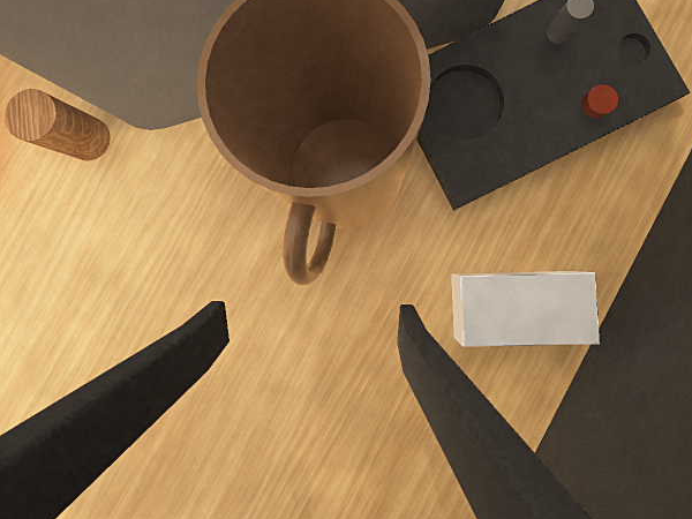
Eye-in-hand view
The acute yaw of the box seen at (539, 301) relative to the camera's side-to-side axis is 2°.
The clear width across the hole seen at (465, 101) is 53 millimetres.
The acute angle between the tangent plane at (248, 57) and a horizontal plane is 90°.
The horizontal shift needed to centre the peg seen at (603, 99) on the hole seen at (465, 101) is 89 millimetres.
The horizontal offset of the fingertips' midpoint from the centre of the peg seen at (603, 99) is 224 millimetres.
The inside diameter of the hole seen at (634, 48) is 21 millimetres.
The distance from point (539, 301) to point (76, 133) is 324 millimetres.
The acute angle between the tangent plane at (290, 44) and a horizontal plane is 90°.
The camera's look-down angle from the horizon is 84°.
